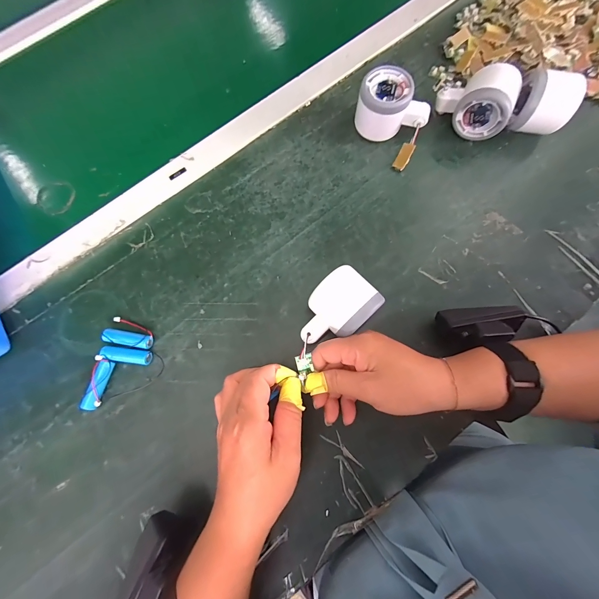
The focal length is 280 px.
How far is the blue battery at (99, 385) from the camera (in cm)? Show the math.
Opposite edges: (107, 360), (87, 411)
Actual size ≈ 5.6 cm
Apparent size = √((107 - 87)² + (411 - 360)²) = 55 px
Depth = focal length · actual size / apparent size = 280 · 5.6 / 55 = 28.5 cm
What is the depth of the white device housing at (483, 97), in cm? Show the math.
Opposite edges: (438, 113), (519, 71)
Actual size ≈ 10.7 cm
Apparent size = √((519 - 438)² + (113 - 71)²) = 91 px
Depth = focal length · actual size / apparent size = 280 · 10.7 / 91 = 32.9 cm
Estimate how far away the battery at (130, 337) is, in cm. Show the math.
Opposite edges: (101, 335), (153, 343)
Actual size ≈ 5.7 cm
Apparent size = √((153 - 101)² + (343 - 335)²) = 53 px
Depth = focal length · actual size / apparent size = 280 · 5.7 / 53 = 30.1 cm
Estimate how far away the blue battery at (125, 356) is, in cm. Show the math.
Opposite edges: (99, 352), (152, 359)
Actual size ≈ 5.7 cm
Apparent size = √((152 - 99)² + (359 - 352)²) = 53 px
Depth = focal length · actual size / apparent size = 280 · 5.7 / 53 = 30.1 cm
